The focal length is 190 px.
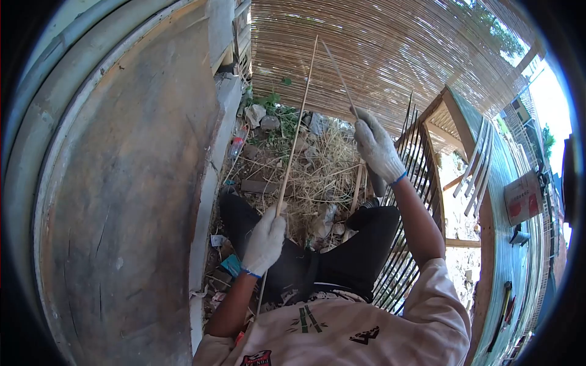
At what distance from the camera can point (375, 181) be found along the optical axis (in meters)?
0.433

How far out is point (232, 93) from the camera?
96.2cm

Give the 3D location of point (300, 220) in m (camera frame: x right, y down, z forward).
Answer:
(0.055, 0.219, 1.007)

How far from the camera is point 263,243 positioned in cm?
33.9

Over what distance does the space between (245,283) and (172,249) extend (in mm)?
318

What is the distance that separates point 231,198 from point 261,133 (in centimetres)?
45.7

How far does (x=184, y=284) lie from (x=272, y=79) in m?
1.189

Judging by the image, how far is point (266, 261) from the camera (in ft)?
1.084

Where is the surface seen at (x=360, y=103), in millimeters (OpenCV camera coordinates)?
(462, -509, 1108)

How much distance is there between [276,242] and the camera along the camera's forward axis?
34.3 cm

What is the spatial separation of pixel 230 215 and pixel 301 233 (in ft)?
1.281

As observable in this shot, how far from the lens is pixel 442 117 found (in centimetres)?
68.5

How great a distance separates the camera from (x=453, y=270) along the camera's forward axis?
41.03 inches

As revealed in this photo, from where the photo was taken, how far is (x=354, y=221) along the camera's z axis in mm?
984

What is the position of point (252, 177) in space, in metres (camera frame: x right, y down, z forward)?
(-0.216, -0.018, 1.047)

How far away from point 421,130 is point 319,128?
2.335 ft

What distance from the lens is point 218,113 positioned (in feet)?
2.748
